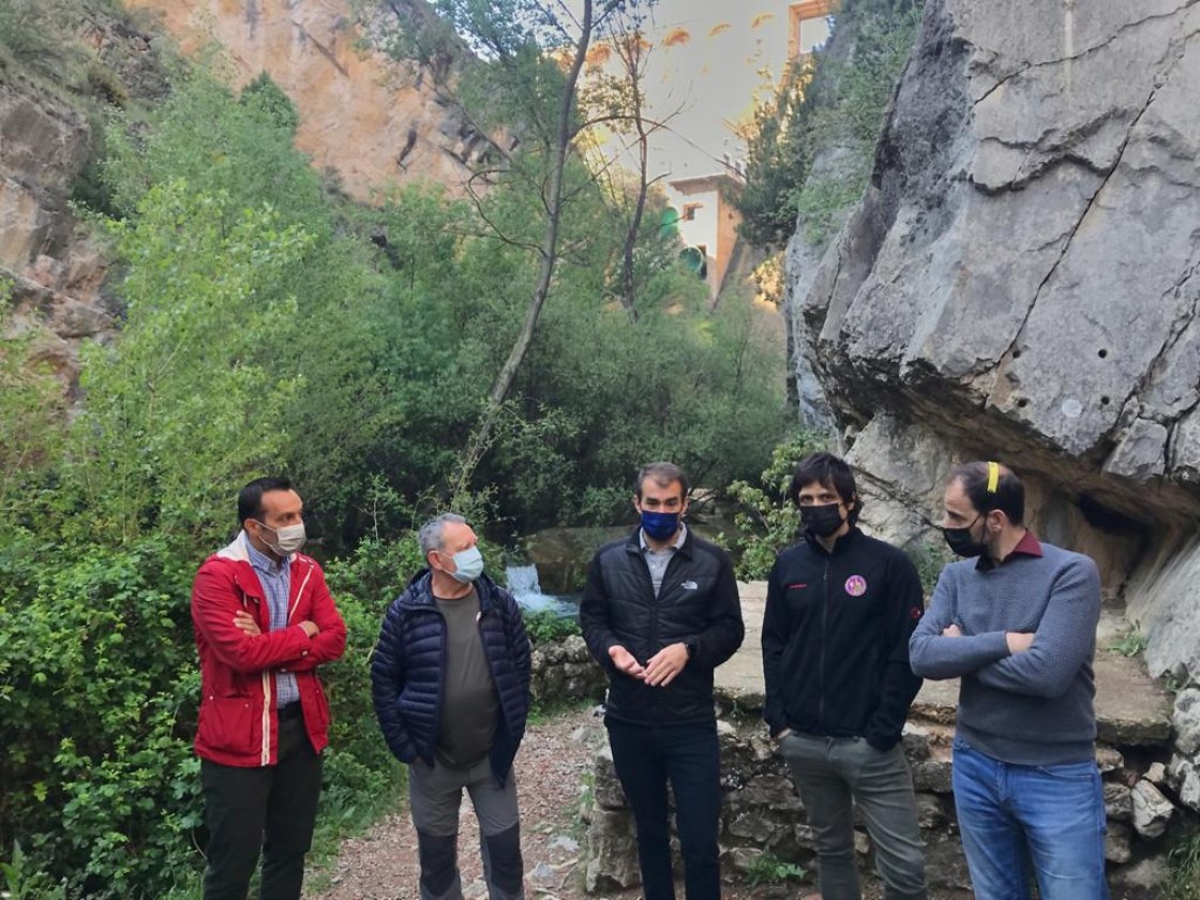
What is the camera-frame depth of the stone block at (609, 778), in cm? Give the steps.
Opposite edges: (601, 746), (621, 809)
Real size across the line of sight ~ 31.5 cm
Size in pixels = sqrt((621 - 601)**2 + (809 - 746)**2) = 66 px
Focal length ~ 850 px
Distance from the camera = focal length * real size / size in pixels = 850 * 31.5 / 66 = 405.7 cm
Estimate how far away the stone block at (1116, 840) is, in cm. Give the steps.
Opposite edges: (1117, 822), (1118, 865)
Real size across the line of sight ~ 18.3 cm
Size in pixels = sqrt((1118 - 1117)**2 + (865 - 822)**2) = 43 px
Distance from the camera = focal length * real size / size in pixels = 850 * 18.3 / 43 = 361.7 cm
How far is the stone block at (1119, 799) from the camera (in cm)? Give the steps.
Opposite edges: (1117, 782), (1117, 821)
Real size across the line of sight ~ 17.1 cm
Size in pixels = 821 - 782 = 39 px
Distance from the camera = focal length * real size / size in pixels = 850 * 17.1 / 39 = 372.7 cm
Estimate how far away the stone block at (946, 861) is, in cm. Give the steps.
Opposite edges: (944, 831), (950, 889)
Real size across the line of sight ~ 25.7 cm
Size in pixels = sqrt((950 - 944)**2 + (889 - 831)**2) = 58 px
Distance from the camera = focal length * real size / size in pixels = 850 * 25.7 / 58 = 376.6 cm
